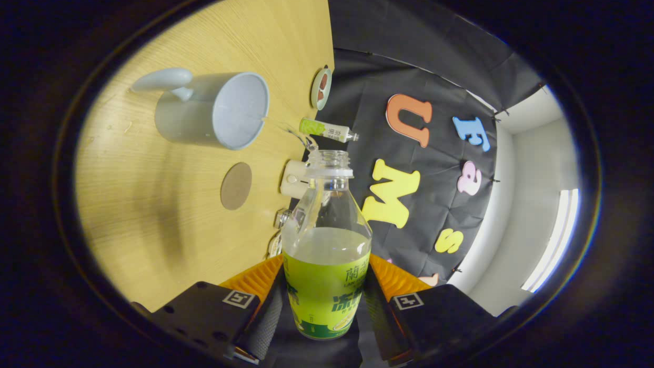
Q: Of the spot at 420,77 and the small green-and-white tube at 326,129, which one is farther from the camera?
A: the spot at 420,77
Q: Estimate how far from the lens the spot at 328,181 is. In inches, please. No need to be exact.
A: 4 in
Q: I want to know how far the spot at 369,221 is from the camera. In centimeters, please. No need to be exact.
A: 87 cm
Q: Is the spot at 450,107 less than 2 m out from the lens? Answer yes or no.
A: yes
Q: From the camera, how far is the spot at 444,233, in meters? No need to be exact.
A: 0.87 m
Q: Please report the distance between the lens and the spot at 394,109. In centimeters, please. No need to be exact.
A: 79 cm
